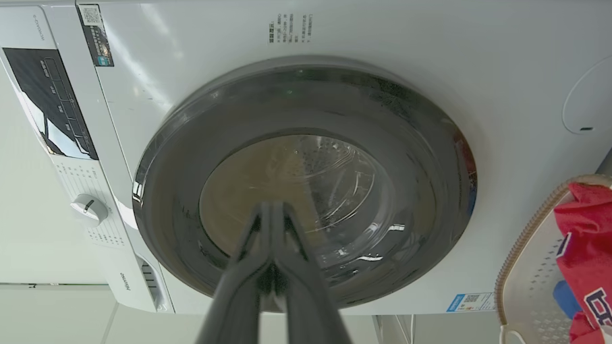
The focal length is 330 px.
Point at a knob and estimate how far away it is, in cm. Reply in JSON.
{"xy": [92, 212], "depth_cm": 52.9}
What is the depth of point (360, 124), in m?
0.393
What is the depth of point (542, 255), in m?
0.495
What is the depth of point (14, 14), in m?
0.361
